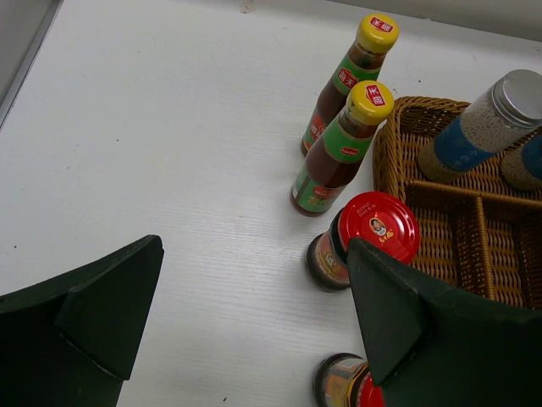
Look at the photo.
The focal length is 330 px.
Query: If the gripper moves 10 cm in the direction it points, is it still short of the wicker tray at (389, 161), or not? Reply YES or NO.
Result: YES
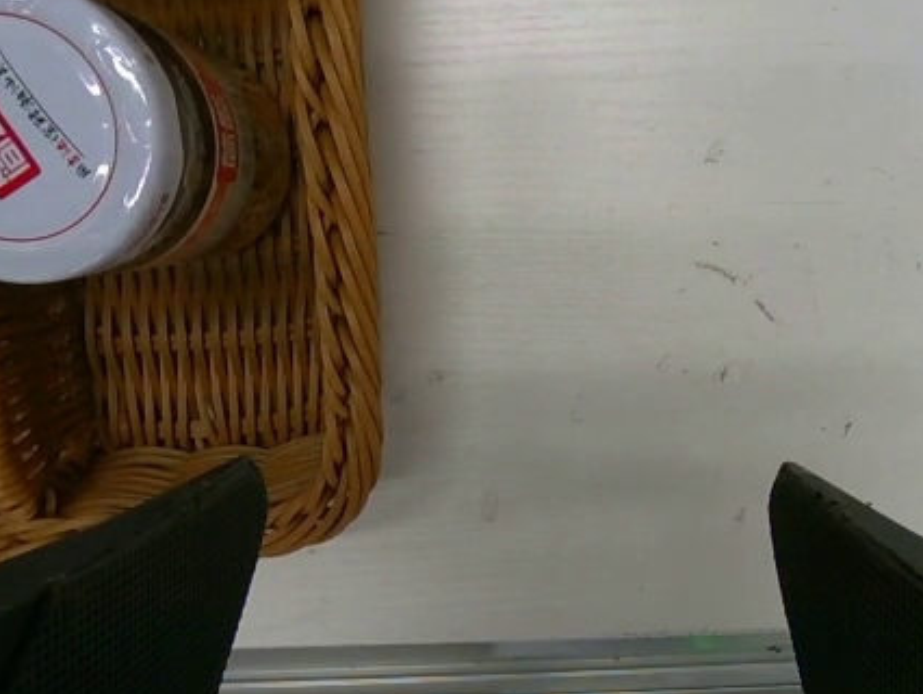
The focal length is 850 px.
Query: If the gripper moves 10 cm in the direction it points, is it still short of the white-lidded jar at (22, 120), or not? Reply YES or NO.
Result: NO
